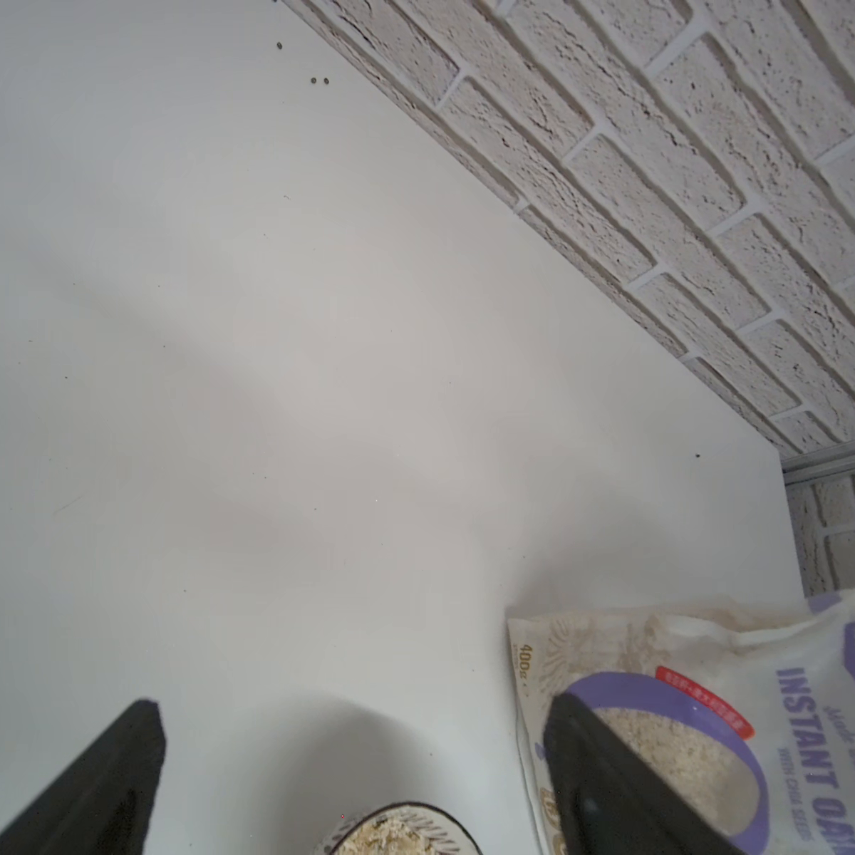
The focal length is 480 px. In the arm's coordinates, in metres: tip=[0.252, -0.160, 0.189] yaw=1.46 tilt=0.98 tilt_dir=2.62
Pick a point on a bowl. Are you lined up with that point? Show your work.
Bowl: pixel (425, 818)
Where the gripper would land, going straight down: (177, 677)
Gap right in the image ≈ 0.109 m
Gap up in the image ≈ -0.057 m
Image right, in the arm's axes = (cos(yaw), sin(yaw)) = (cos(1.46), sin(1.46)) = (0.111, 0.994)
Image up, in the arm's axes = (-sin(yaw), cos(yaw)) = (-0.994, 0.111)
Move = gap right × image right + gap up × image up = 0.109 × (0.111, 0.994) + (-0.057) × (-0.994, 0.111) = (0.069, 0.102) m
Target = tip + move = (0.252, -0.160) + (0.069, 0.102) = (0.321, -0.058) m
Length of the move = √(0.069² + 0.102²) = 0.123 m
Lined up (within 0.02 m)? 0.123 ≥ 0.02, so no
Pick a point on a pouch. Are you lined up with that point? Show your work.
Pouch: pixel (796, 711)
Where the gripper would land, going straight down: (177, 677)
Gap right in the image ≈ 0.250 m
Gap up in the image ≈ -0.015 m
Image right, in the arm's axes = (cos(yaw), sin(yaw)) = (cos(1.46), sin(1.46)) = (0.111, 0.994)
Image up, in the arm's axes = (-sin(yaw), cos(yaw)) = (-0.994, 0.111)
Move = gap right × image right + gap up × image up = 0.250 × (0.111, 0.994) + (-0.015) × (-0.994, 0.111) = (0.043, 0.247) m
Target = tip + move = (0.252, -0.160) + (0.043, 0.247) = (0.295, 0.087) m
Length of the move = √(0.043² + 0.247²) = 0.251 m
Lined up (within 0.02 m)? 0.251 ≥ 0.02, so no
